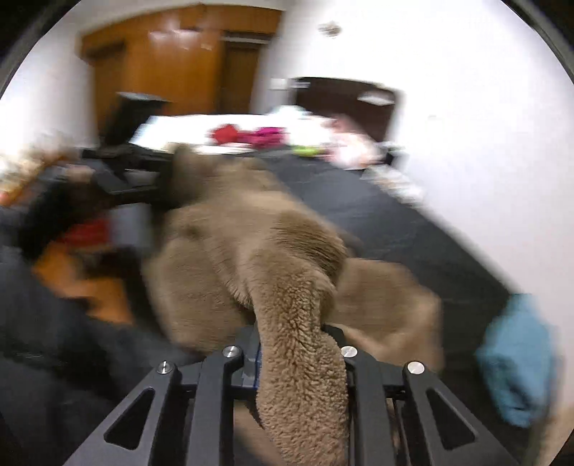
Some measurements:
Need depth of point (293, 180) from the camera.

23.9 in.

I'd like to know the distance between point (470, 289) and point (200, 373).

21.6 in.

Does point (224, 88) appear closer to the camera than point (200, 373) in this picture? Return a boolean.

False

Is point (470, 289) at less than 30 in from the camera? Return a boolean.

True

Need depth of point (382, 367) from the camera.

2.7 in.

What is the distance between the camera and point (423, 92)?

34.4 in.

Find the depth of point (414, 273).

15.4 in.

